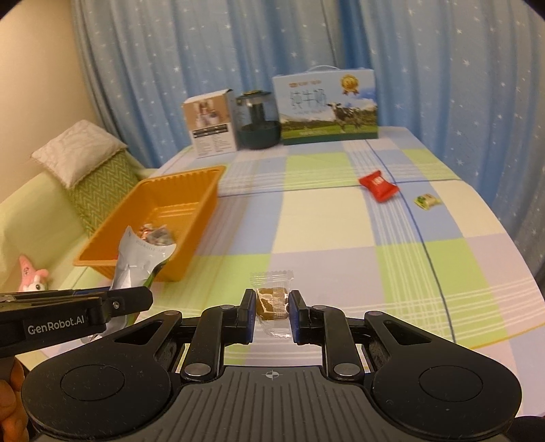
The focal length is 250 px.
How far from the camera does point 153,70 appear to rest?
40.72 inches

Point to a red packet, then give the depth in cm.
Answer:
[378,185], 41.6 cm

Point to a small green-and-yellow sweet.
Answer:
[426,201]

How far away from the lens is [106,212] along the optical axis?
3.658 ft

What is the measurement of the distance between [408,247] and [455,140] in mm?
691

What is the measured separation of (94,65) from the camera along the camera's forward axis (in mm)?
1027

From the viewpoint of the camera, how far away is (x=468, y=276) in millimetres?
255

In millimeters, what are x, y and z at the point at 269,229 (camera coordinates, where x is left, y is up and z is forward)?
(3, 9, 408)

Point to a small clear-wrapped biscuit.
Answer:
(273, 303)

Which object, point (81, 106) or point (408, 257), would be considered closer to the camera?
point (408, 257)

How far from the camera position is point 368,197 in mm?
430

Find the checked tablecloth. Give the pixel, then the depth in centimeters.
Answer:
(341, 238), 36.2 centimeters

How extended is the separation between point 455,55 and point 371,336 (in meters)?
0.931

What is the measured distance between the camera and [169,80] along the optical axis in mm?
984

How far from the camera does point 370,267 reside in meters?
0.308

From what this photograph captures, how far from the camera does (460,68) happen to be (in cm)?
52.0

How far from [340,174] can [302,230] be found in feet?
0.620

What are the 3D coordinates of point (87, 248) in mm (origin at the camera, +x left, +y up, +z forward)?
(311, -22, 349)

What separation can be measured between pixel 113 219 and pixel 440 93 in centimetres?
99.0

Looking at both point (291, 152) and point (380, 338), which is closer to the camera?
point (380, 338)
